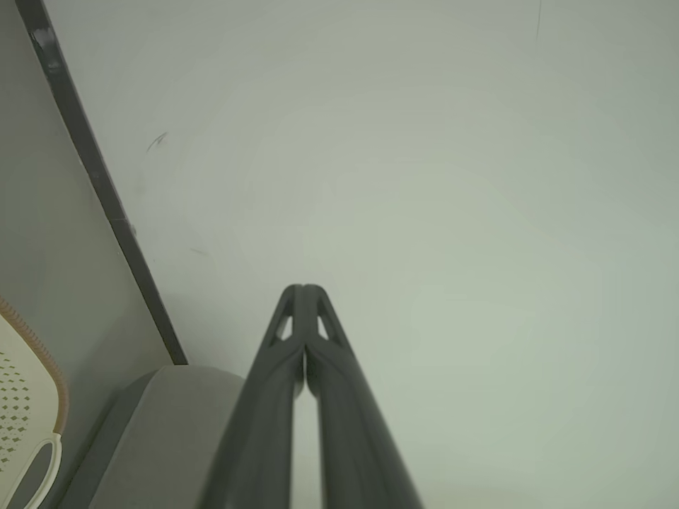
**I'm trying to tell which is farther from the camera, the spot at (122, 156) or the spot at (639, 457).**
It's the spot at (639, 457).

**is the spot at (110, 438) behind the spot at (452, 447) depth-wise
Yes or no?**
No

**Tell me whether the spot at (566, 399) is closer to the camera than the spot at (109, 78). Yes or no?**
No

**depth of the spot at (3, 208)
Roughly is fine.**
It's 20 in away.

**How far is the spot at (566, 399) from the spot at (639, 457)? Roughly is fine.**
That's roughly 19 in.

